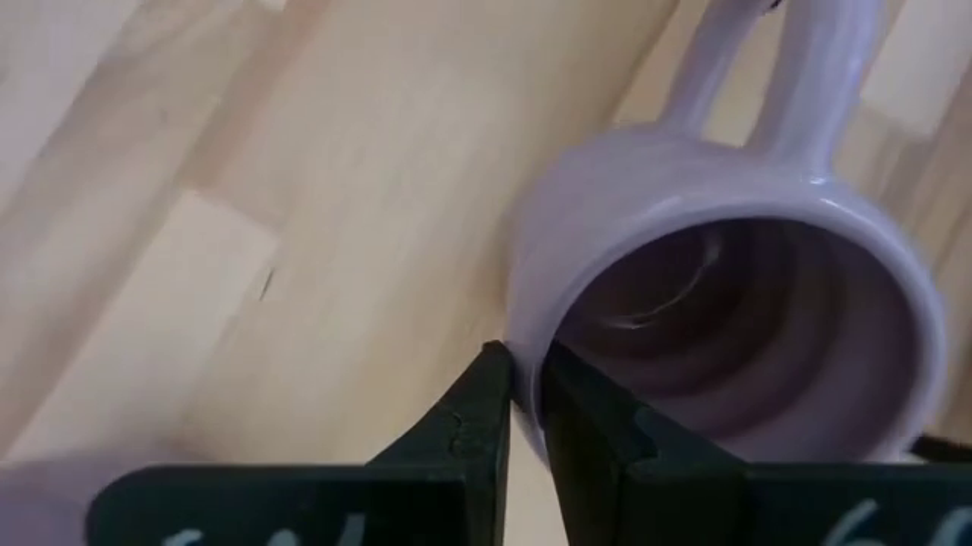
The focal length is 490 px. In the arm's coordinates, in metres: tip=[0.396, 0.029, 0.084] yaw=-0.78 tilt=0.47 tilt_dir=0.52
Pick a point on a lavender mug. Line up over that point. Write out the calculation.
Lavender mug: at (717, 273)
Where the gripper would land: (478, 342)
Offset right in the picture ≈ 0.067 m
Offset up in the picture ≈ 0.023 m
Picture right, in the arm's axes = (cos(yaw), sin(yaw)) = (cos(-0.78), sin(-0.78)) = (0.711, -0.703)
Picture up, in the arm's axes = (-sin(yaw), cos(yaw)) = (0.703, 0.711)
Move = offset right * picture right + offset up * picture up = 0.067 * (0.711, -0.703) + 0.023 * (0.703, 0.711) = (0.064, -0.031) m
Target = tip + move = (0.396, 0.029) + (0.064, -0.031) = (0.460, -0.002) m
Length of the move = sqrt(0.064^2 + (-0.031)^2) = 0.071 m
Lined up before the move (within 0.02 m)? 0.071 >= 0.02, so no
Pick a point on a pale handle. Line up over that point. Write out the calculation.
Pale handle: at (831, 28)
Where the gripper would land: (478, 342)
Offset right in the picture ≈ 0.058 m
Offset up in the picture ≈ 0.068 m
Picture right, in the arm's axes = (cos(yaw), sin(yaw)) = (cos(-0.78), sin(-0.78)) = (0.711, -0.703)
Picture up, in the arm's axes = (-sin(yaw), cos(yaw)) = (0.703, 0.711)
Move = offset right * picture right + offset up * picture up = 0.058 * (0.711, -0.703) + 0.068 * (0.703, 0.711) = (0.089, 0.008) m
Target = tip + move = (0.396, 0.029) + (0.089, 0.008) = (0.485, 0.037) m
Length of the move = sqrt(0.089^2 + 0.008^2) = 0.089 m
Lined up before the move (within 0.02 m)? 0.089 >= 0.02, so no
